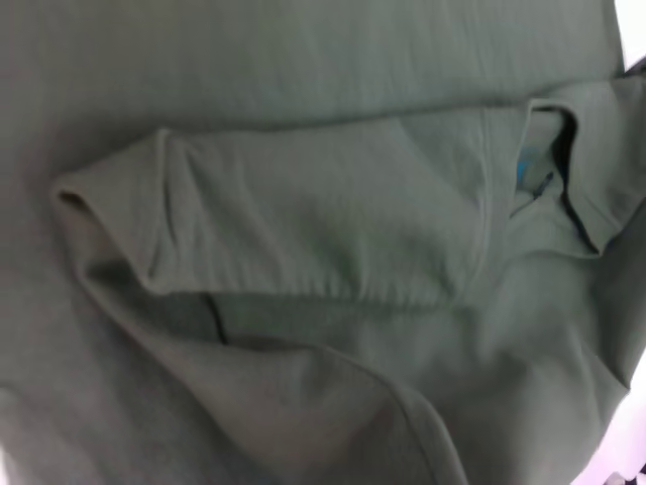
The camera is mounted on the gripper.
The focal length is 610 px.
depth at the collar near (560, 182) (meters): 0.39
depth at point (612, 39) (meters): 0.46
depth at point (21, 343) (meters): 0.14
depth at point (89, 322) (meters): 0.15
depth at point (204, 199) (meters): 0.17
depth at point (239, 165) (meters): 0.18
